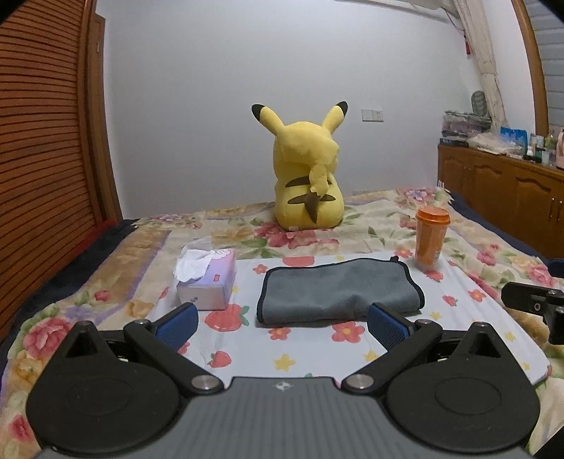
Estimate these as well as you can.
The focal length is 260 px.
floral bedspread in frame ... Y
pixel of the orange cup ... (431, 234)
larger camera distance the tissue box seen at (208, 279) or pixel (142, 194) ... pixel (142, 194)
lens-to-towel seen at (338, 291) distance ... 45.5cm
